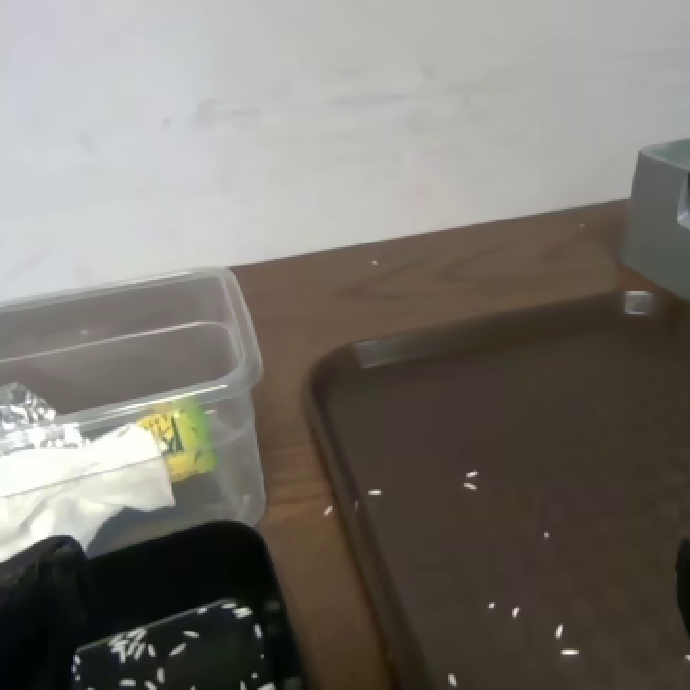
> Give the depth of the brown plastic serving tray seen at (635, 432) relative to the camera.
~367 millimetres
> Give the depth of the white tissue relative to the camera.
~260 millimetres
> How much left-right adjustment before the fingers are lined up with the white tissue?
Left 136 millimetres
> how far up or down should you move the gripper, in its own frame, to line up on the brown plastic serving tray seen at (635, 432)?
Down 135 millimetres
